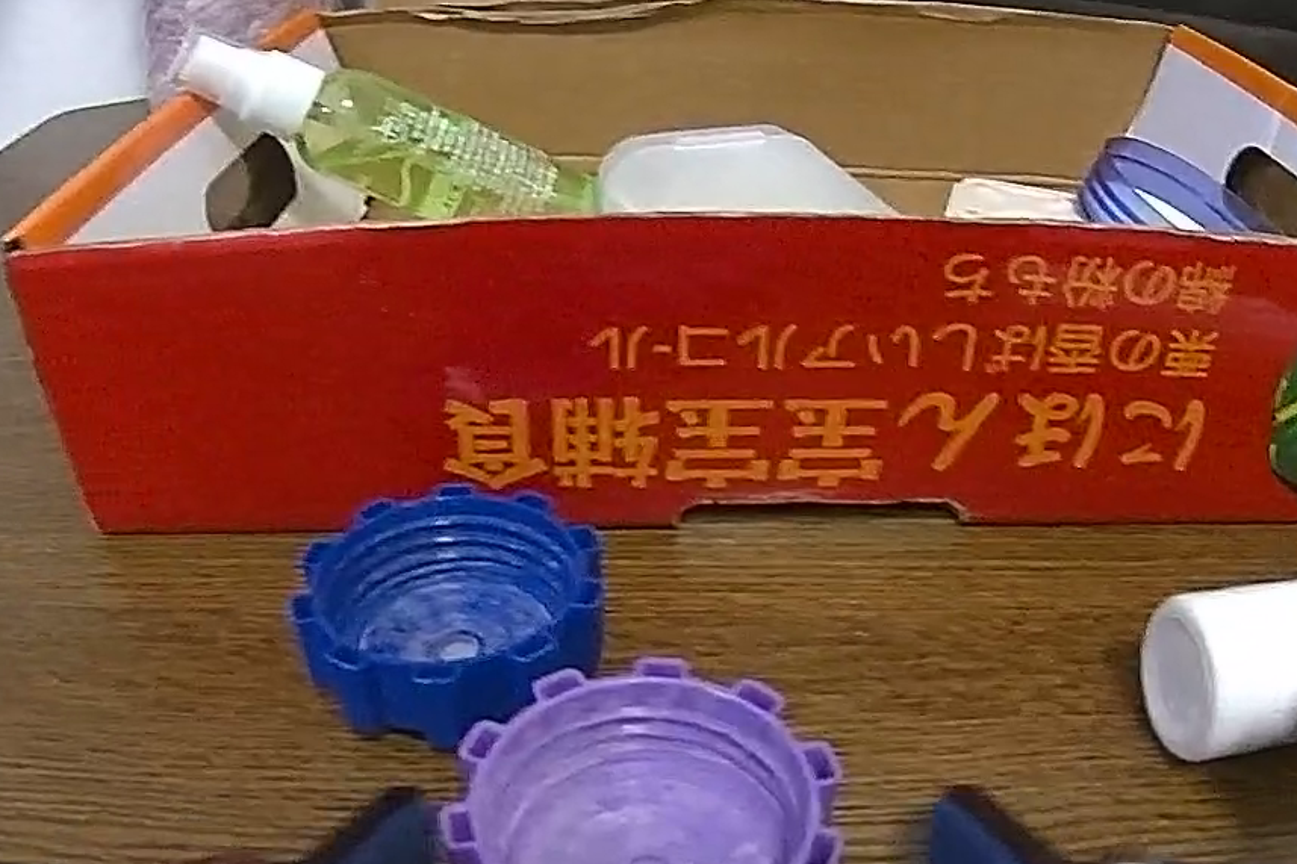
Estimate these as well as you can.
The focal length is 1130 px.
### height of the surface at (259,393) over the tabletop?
It's 0.038 metres up.

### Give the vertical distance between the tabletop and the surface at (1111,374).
Its height is 0.040 metres.

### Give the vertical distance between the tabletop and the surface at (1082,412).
It's 0.031 metres up.

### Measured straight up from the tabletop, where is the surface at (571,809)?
Its height is 0.016 metres.

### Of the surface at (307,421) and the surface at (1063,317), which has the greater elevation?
It's the surface at (1063,317).

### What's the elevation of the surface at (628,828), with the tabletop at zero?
It's 0.015 metres up.

